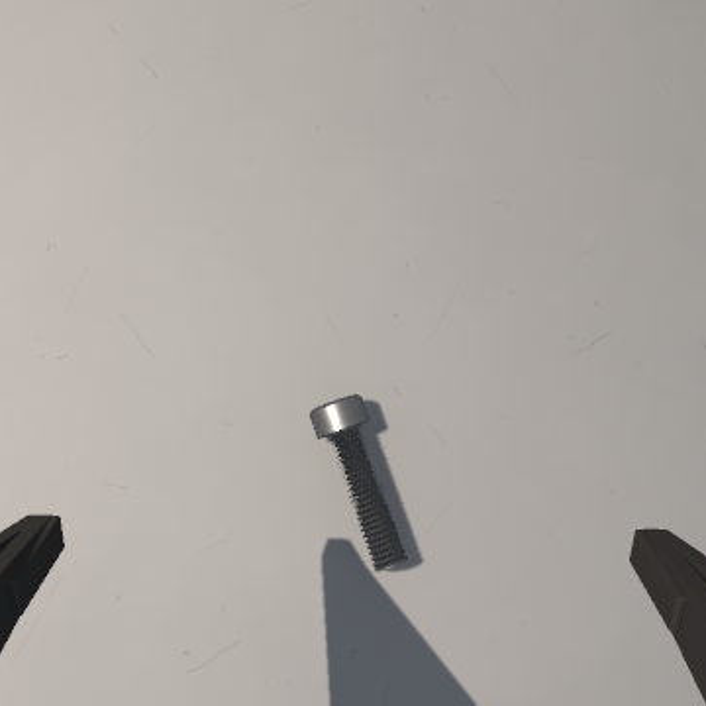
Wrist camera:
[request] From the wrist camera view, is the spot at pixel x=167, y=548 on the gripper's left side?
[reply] Yes
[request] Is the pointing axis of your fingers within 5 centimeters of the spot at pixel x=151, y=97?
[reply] No
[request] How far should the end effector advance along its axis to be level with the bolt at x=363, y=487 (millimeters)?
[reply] About 87 millimeters along the axis.
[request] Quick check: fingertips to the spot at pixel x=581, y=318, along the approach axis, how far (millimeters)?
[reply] 142 millimeters from the fingertips.
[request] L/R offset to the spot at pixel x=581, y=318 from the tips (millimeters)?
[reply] For the spot at pixel x=581, y=318: 86 millimeters right.
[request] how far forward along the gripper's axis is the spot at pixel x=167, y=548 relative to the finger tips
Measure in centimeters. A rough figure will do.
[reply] It's 8 centimeters.
